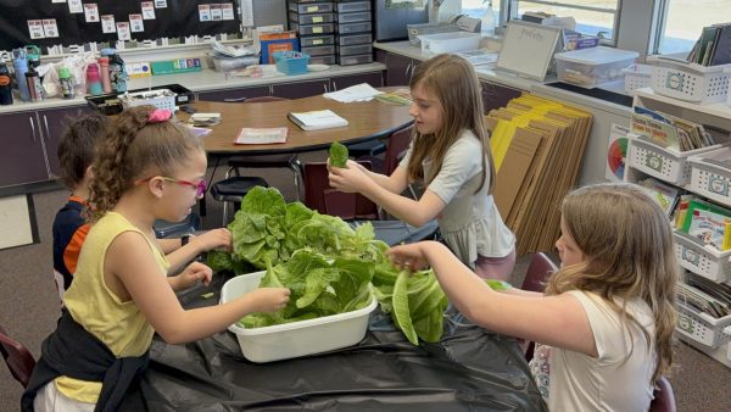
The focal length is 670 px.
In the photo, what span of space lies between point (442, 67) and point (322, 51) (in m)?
3.51

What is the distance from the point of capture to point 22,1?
15.6 feet

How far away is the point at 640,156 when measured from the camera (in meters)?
2.98

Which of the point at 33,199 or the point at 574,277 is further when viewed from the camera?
the point at 33,199

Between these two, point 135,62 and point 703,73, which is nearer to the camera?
point 703,73

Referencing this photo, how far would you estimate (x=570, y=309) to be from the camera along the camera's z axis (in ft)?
4.22

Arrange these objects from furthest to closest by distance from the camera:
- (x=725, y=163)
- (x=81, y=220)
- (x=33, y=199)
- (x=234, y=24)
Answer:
(x=234, y=24) → (x=33, y=199) → (x=725, y=163) → (x=81, y=220)

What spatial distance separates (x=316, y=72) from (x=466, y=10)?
4.65 feet

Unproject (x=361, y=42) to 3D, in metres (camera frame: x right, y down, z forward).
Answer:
(-0.03, -1.34, 5.48)

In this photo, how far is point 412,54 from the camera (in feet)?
16.4

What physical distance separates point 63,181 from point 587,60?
9.09 feet

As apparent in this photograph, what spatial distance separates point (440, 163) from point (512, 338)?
758 millimetres

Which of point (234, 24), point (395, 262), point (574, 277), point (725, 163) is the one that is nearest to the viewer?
point (574, 277)

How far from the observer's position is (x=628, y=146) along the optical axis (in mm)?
3070

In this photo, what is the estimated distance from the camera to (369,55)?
556cm

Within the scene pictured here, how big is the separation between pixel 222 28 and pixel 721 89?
3.90 m

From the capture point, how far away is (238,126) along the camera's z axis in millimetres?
3574

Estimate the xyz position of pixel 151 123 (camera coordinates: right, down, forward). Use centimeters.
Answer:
(-47, -18, 149)

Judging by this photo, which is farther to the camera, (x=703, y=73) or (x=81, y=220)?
(x=703, y=73)

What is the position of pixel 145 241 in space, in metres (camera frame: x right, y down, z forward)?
(-0.46, 0.07, 1.39)

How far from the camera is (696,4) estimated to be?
12.4 ft

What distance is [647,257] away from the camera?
4.27ft

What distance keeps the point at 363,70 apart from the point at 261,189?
146 inches
